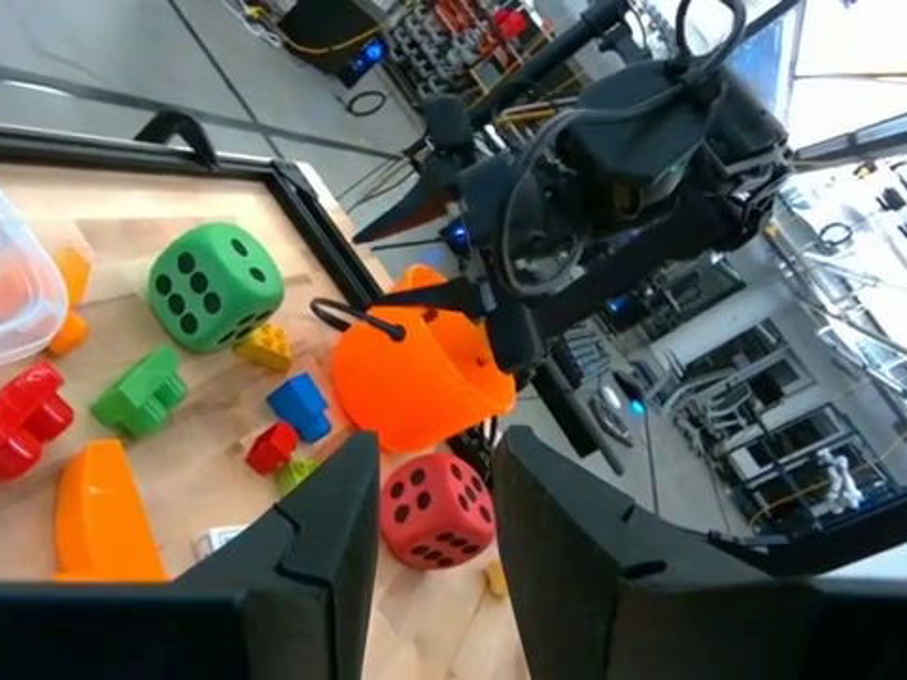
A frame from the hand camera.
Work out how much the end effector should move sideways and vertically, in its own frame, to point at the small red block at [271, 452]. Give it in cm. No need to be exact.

10 centimeters left, 18 centimeters down.

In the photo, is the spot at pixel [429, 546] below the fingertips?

Yes.

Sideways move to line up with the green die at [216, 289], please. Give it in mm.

136 millimeters left.

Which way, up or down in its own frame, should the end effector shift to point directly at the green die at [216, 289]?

Down.

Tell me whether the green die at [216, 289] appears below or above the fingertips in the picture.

Above.

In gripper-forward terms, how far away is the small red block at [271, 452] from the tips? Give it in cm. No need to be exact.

32 centimeters.

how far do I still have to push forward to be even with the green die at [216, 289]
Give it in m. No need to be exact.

0.36 meters.

